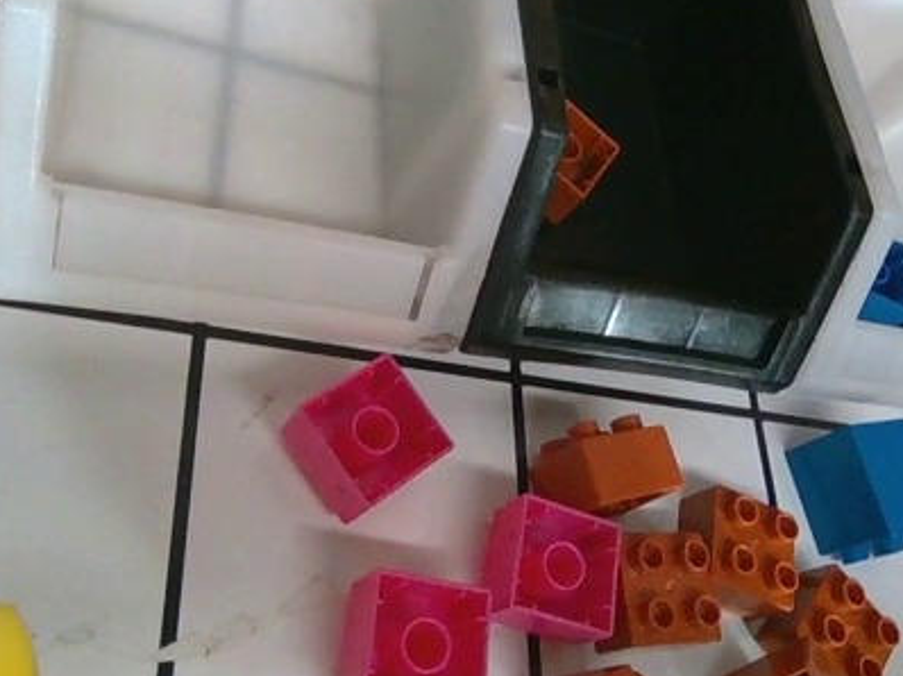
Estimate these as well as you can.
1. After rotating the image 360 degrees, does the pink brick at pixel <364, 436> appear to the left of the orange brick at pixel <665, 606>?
Yes
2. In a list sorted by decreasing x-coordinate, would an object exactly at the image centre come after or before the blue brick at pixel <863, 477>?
After
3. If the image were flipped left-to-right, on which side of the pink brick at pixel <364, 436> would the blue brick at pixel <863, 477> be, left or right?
Left
